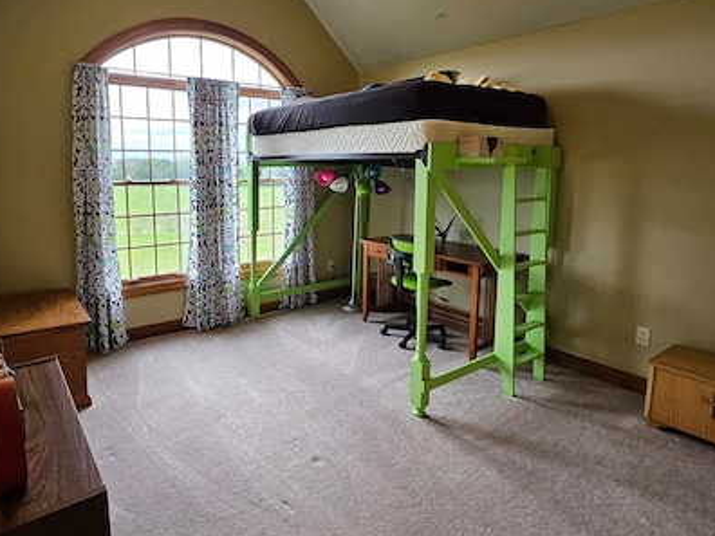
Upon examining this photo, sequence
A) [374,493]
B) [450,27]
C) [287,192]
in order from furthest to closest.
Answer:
1. [287,192]
2. [450,27]
3. [374,493]

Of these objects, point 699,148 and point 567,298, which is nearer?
point 699,148

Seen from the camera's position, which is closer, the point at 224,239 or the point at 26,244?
the point at 26,244

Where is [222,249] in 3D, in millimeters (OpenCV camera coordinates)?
(-1160, -165, 3832)

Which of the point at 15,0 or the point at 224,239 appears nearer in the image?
the point at 15,0

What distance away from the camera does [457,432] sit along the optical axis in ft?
8.74

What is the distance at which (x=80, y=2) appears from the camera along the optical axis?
111 inches

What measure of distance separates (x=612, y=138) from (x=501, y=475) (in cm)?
215

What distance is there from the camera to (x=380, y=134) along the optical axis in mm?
2579

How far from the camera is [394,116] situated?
2492mm

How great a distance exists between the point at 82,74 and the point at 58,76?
16cm

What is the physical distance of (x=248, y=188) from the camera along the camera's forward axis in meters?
4.14

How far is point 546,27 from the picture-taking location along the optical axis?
331cm

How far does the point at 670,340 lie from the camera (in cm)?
311

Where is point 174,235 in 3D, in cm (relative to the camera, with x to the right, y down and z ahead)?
(-156, -28, 374)

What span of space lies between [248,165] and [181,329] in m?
1.50

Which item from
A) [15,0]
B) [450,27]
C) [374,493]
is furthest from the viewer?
[450,27]

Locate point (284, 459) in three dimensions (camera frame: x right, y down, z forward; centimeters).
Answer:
(-37, 90, 232)

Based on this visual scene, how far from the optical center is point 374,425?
2663 mm

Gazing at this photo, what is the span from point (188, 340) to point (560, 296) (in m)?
2.76

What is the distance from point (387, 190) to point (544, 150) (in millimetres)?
1420

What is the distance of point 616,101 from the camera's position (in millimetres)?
3093

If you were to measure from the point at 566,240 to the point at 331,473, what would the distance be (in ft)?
7.40
